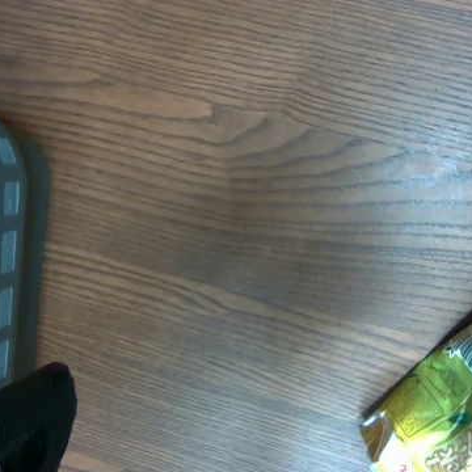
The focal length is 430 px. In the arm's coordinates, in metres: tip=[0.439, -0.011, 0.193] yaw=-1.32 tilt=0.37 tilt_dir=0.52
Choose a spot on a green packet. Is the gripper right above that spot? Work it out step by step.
Green packet: at (441, 428)
Spot straight below the gripper: (317, 256)
Gap right in the picture ≈ 0.078 m
Gap up in the picture ≈ -0.097 m
Picture right, in the arm's axes = (cos(yaw), sin(yaw)) = (cos(-1.32), sin(-1.32)) = (0.248, -0.969)
Picture up, in the arm's axes = (-sin(yaw), cos(yaw)) = (0.969, 0.248)
Move = gap right × picture right + gap up × picture up = 0.078 × (0.248, -0.969) + (-0.097) × (0.969, 0.248) = (-0.075, -0.100) m
Target = tip + move = (0.439, -0.011) + (-0.075, -0.100) = (0.364, -0.111) m
Length of the move = √((-0.075)² + (-0.100)²) = 0.125 m
Lined up (within 0.02 m)? 0.125 ≥ 0.02, so no
